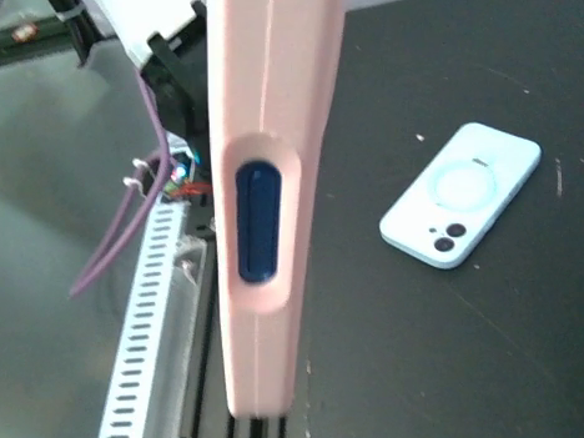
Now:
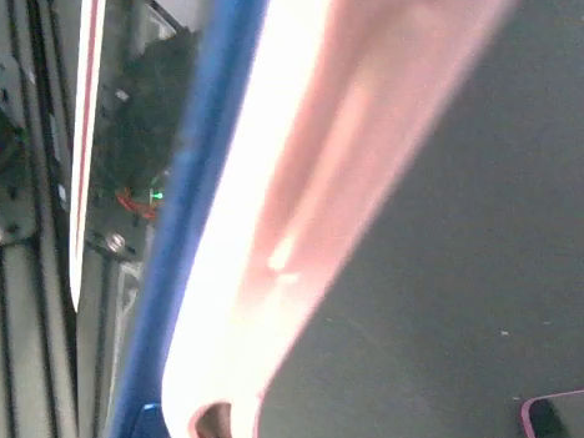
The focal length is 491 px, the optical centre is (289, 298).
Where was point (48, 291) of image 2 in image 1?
hidden
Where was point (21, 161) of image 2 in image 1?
hidden
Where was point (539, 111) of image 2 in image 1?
out of view
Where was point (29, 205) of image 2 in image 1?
hidden
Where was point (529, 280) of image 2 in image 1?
out of view
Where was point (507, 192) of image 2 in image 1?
out of view
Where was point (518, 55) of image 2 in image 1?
out of view
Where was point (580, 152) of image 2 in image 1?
out of view
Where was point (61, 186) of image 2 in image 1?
hidden
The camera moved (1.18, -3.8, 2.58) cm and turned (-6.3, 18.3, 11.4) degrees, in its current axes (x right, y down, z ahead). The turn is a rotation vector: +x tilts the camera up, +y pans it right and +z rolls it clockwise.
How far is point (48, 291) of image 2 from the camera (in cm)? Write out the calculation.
In image 1: hidden, so can't triangulate
Depth: about 37.4 cm
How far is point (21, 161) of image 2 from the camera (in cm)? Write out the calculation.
In image 1: hidden, so can't triangulate
Depth: about 40.6 cm
